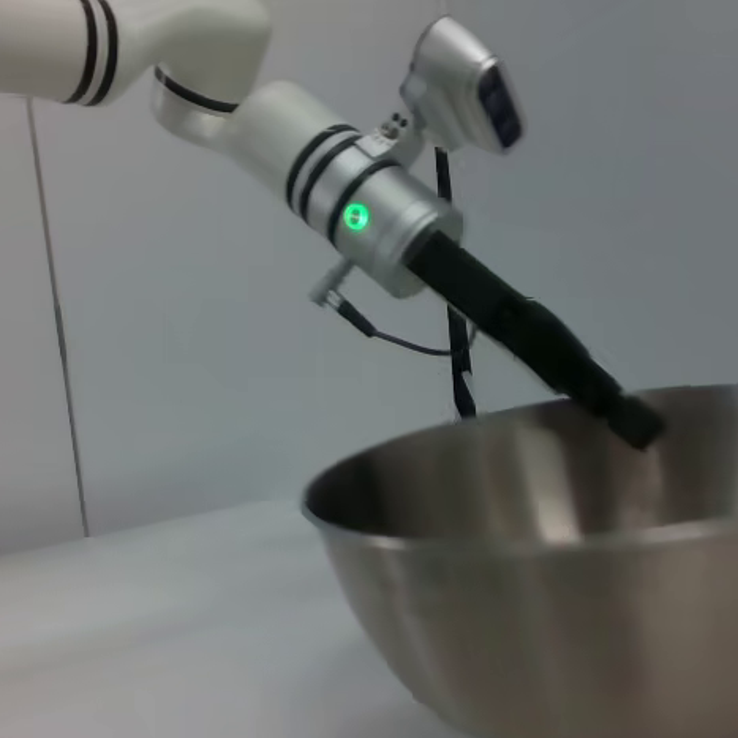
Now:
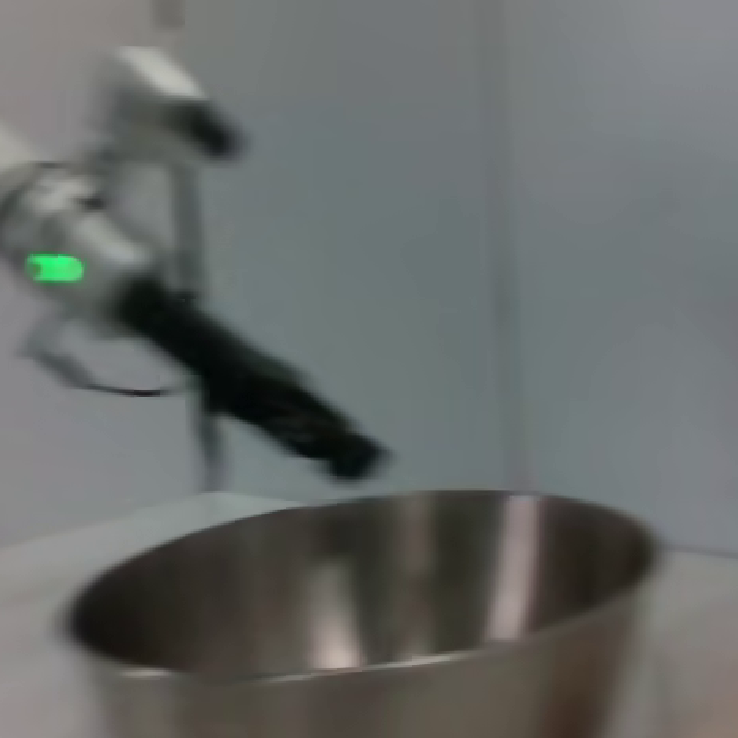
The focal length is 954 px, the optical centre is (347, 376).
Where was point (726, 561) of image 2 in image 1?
out of view
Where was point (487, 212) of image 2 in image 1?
out of view
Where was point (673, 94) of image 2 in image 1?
out of view
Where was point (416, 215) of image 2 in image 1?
[705, 180]
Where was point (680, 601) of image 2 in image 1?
out of view
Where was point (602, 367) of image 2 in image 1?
out of view
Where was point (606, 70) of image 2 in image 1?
out of view
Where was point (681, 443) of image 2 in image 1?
out of view
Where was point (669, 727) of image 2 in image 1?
out of view
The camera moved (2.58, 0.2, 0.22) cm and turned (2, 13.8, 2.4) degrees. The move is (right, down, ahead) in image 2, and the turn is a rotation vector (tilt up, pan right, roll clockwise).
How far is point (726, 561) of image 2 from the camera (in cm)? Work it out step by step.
Same point in image 1: out of view, so can't triangulate
Depth by eye ≈ 61.0 cm
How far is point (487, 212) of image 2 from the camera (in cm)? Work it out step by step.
Same point in image 1: out of view, so can't triangulate
Depth by eye ≈ 71.3 cm
